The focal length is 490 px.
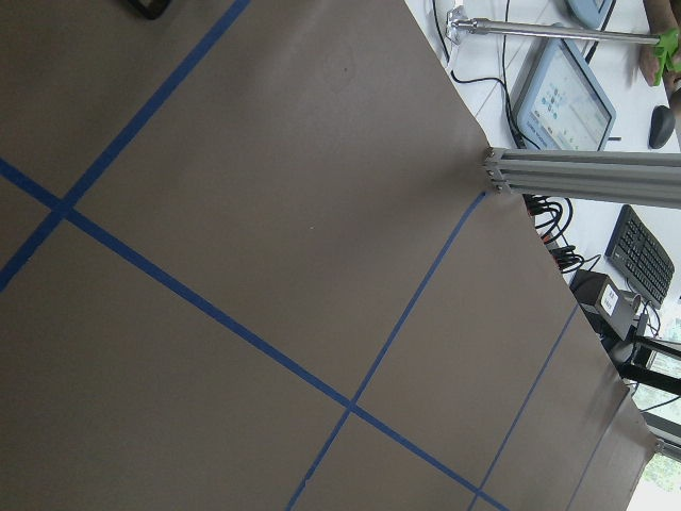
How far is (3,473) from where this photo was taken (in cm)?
39.9

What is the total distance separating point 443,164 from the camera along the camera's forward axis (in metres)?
0.645

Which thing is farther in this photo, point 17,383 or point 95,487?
point 95,487

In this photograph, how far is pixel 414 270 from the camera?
64.9 cm

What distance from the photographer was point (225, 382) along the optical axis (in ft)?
1.669

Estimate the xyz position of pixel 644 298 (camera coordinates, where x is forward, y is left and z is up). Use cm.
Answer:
(137.2, -84.5, -11.4)

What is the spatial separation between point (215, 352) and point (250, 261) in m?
0.098

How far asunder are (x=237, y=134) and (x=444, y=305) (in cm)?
38.5

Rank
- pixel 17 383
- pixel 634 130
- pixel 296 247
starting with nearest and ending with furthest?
pixel 17 383
pixel 296 247
pixel 634 130

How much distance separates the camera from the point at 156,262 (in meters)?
0.443

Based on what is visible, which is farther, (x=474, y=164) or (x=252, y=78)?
(x=474, y=164)

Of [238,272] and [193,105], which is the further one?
[238,272]

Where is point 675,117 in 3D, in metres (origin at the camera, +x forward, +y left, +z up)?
(1.323, -0.901, 0.377)

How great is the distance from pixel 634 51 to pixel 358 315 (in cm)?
98.4

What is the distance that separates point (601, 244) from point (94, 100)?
1139 millimetres

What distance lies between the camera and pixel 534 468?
96.7 cm

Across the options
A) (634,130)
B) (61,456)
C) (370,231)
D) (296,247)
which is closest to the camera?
(61,456)

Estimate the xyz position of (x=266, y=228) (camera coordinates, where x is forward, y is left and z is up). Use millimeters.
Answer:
(505, 76, 30)

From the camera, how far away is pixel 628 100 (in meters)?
1.135

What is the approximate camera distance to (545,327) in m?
0.886

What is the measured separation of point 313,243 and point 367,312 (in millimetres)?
126

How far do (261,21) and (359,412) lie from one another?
466mm

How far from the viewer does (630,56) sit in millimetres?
1105
